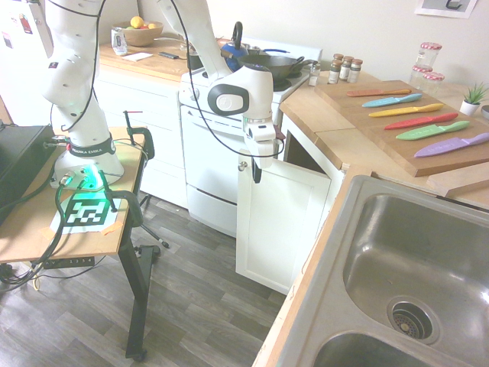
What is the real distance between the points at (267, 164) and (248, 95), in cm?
19.2
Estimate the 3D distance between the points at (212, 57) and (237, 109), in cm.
17.5
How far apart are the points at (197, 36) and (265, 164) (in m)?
0.371
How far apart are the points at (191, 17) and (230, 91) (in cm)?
18.4
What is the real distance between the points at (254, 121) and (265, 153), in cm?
9.3
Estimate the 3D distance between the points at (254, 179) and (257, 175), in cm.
1.8
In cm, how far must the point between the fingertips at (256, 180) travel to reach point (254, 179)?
1.6
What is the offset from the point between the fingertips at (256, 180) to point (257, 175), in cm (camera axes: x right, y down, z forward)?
0.4, -1.4, -2.1
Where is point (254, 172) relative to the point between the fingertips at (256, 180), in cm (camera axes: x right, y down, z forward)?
-0.8, -2.4, -2.8
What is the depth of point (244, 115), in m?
0.831
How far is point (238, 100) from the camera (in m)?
0.774
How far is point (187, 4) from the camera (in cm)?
65.6
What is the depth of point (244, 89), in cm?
77.1
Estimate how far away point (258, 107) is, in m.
0.804
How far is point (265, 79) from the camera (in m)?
0.771
